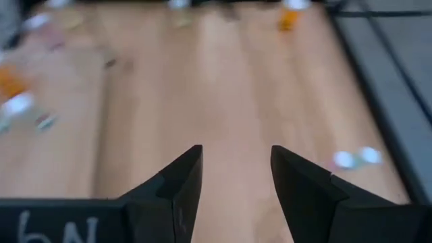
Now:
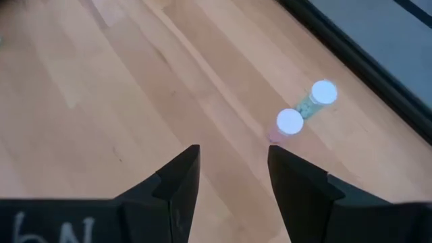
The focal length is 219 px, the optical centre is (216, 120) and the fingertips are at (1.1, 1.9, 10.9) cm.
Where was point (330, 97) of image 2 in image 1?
[372, 159]
